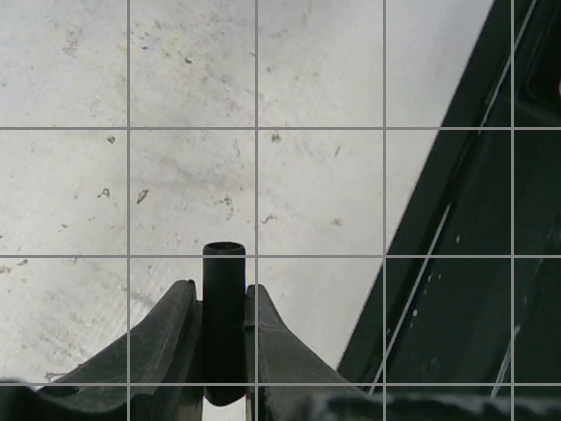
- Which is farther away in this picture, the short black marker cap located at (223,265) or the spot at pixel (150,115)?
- The spot at pixel (150,115), it's more distant.
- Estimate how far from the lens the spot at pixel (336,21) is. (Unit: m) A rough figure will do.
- Roughly 0.38 meters.
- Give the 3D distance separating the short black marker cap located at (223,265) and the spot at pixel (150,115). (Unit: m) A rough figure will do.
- It's about 0.24 meters.
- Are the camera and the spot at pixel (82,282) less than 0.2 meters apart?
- No
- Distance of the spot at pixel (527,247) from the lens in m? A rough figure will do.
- Its depth is about 0.35 meters.
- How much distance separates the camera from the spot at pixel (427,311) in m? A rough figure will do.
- I'd estimate 0.33 meters.
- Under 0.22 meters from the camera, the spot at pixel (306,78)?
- No
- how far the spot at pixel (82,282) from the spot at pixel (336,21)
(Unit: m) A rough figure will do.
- roughly 0.25 meters
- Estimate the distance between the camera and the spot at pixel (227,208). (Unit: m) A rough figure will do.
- About 0.33 meters from the camera.
